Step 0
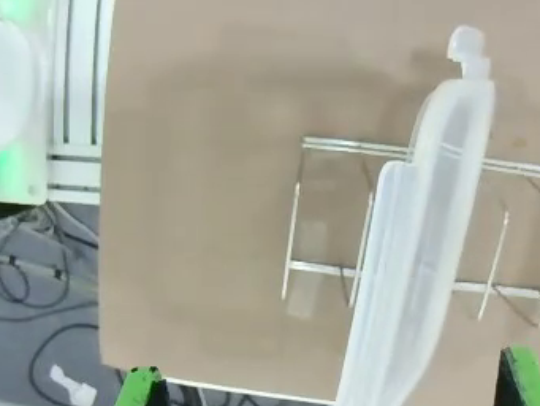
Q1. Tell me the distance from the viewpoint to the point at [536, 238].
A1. About 0.385 metres.

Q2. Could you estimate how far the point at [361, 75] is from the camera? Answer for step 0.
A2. About 0.368 metres.

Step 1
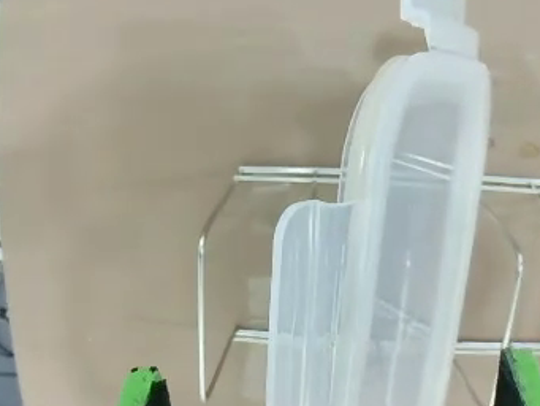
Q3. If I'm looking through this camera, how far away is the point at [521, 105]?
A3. About 0.267 metres.

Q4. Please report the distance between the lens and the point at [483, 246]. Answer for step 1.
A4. About 0.284 metres.

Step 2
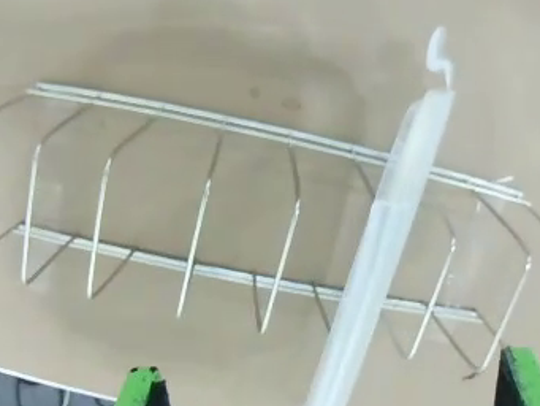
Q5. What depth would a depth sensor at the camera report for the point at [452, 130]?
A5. About 0.327 metres.

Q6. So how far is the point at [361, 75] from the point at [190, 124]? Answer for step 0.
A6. About 0.118 metres.

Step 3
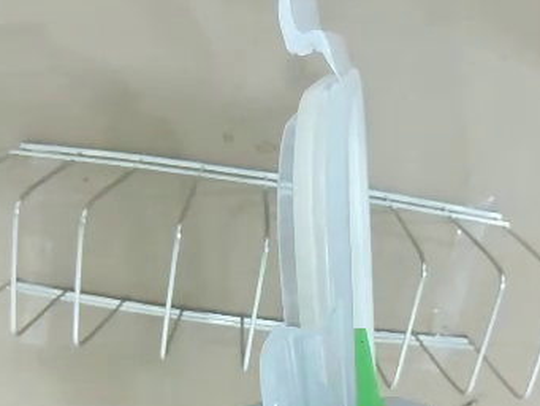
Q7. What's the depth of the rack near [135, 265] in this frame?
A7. About 0.346 metres.

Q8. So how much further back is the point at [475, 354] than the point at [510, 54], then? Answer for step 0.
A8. About 0.056 metres.

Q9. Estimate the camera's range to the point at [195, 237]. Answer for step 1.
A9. About 0.298 metres.

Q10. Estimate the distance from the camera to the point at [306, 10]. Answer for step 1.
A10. About 0.268 metres.

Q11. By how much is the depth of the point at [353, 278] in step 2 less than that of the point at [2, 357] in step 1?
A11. 1.174 metres.

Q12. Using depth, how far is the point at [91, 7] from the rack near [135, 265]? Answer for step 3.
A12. About 0.156 metres.

